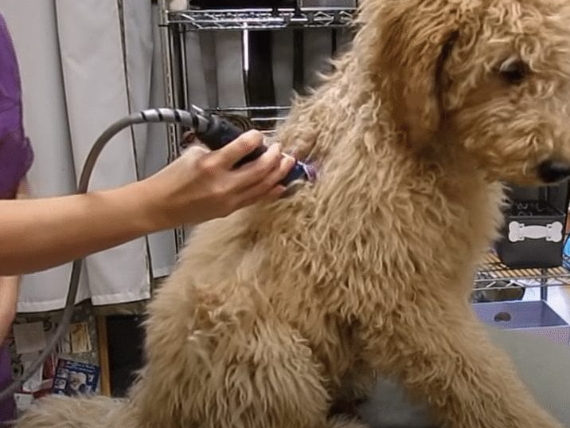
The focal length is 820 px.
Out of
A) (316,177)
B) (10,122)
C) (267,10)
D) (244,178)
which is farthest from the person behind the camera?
(267,10)

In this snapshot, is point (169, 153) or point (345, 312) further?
point (169, 153)

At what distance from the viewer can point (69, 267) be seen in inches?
70.4

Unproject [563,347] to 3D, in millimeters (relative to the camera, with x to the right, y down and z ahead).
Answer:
(386, 184, 1135)

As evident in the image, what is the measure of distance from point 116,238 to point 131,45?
1280 millimetres

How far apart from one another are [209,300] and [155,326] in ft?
0.32

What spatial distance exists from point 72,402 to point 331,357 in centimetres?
32

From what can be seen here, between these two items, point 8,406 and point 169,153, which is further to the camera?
point 169,153

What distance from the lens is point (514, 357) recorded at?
1099mm

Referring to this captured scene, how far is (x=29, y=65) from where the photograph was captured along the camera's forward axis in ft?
5.62

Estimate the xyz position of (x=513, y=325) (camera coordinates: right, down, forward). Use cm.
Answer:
(58, 28, 209)

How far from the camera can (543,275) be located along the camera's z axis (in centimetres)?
212

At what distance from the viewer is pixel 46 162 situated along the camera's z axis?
1.77 metres

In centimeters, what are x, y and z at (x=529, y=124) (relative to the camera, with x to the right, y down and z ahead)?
(22, -8, 75)

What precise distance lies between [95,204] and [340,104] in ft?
1.06

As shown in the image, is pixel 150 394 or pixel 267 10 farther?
pixel 267 10

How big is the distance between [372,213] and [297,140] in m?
0.13

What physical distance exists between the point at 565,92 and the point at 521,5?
0.31ft

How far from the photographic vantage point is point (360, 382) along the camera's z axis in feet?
3.00

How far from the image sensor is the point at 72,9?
169 cm

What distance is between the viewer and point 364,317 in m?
0.79

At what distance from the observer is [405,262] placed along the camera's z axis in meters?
0.80

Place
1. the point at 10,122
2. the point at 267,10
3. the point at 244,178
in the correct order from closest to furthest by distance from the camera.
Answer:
1. the point at 244,178
2. the point at 10,122
3. the point at 267,10
